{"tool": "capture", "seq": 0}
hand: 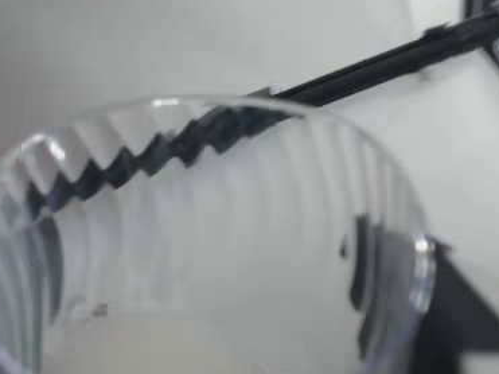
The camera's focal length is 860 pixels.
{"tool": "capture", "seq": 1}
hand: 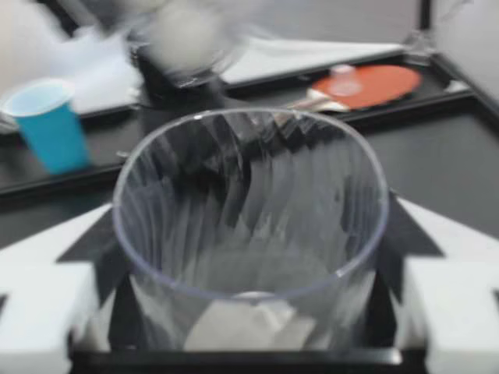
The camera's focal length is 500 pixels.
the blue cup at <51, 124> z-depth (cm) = 65.7
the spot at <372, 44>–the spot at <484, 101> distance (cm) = 29.0
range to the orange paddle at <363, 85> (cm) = 79.3
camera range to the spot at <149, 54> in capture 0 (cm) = 84.9
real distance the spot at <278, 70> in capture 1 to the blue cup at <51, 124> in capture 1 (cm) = 42.5
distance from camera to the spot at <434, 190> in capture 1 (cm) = 58.8
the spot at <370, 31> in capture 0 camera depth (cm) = 84.1
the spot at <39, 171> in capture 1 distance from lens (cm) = 73.5
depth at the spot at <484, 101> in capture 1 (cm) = 70.3
